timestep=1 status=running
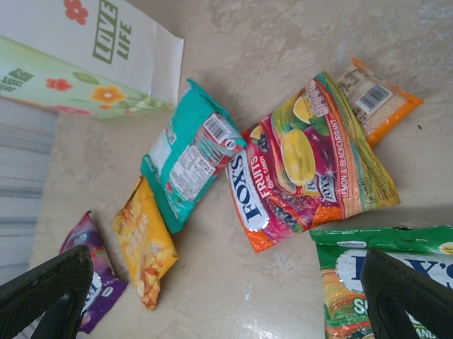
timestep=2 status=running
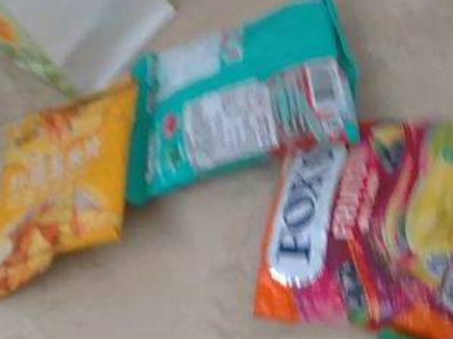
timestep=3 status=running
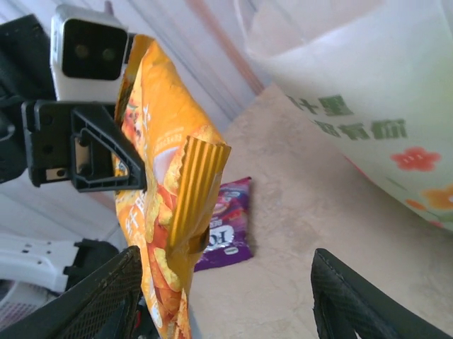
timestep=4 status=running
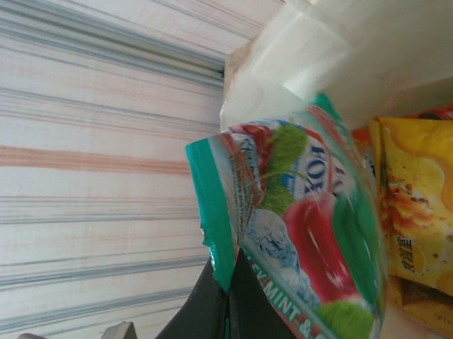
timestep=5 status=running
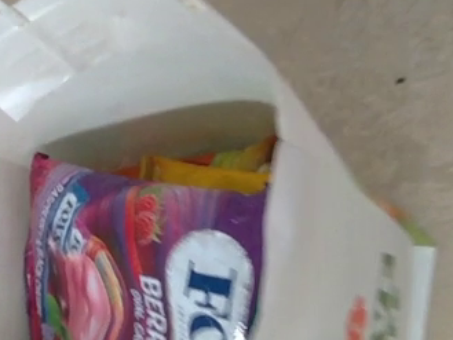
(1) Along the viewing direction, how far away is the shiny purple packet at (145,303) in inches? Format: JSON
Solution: {"value_in": 9}
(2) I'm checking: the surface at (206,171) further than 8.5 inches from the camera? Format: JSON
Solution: {"value": true}
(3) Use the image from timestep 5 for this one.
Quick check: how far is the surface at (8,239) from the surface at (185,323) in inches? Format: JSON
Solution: {"value_in": 4}
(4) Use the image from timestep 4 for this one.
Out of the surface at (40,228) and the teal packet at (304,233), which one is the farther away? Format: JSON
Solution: {"value": "surface at (40,228)"}
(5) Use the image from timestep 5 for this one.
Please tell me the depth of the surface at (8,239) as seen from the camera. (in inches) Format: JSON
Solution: {"value_in": 10}
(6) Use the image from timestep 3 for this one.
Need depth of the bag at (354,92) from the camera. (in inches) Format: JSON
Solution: {"value_in": 6}
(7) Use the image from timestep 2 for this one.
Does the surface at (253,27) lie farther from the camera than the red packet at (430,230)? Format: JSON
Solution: {"value": true}
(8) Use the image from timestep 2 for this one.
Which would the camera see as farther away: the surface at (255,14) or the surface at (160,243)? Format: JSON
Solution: {"value": "surface at (255,14)"}
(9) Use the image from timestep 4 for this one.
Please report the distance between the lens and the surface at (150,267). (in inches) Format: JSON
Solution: {"value_in": 25}
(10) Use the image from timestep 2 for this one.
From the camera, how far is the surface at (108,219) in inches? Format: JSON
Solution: {"value_in": 14}
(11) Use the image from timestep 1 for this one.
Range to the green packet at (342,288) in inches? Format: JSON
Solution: {"value_in": 9}
